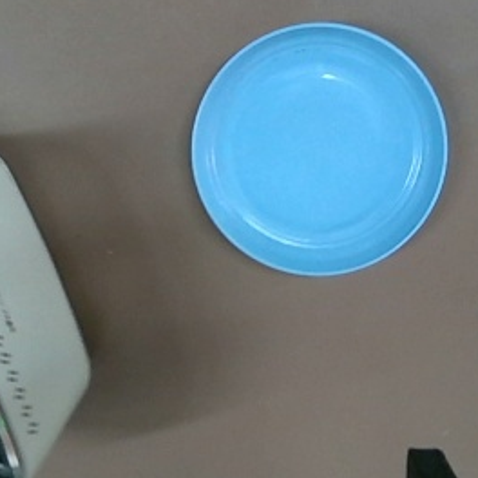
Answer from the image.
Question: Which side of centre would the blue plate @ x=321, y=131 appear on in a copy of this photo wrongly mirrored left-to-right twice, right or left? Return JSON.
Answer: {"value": "right"}

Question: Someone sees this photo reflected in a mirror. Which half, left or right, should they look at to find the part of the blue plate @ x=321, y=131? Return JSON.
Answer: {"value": "left"}

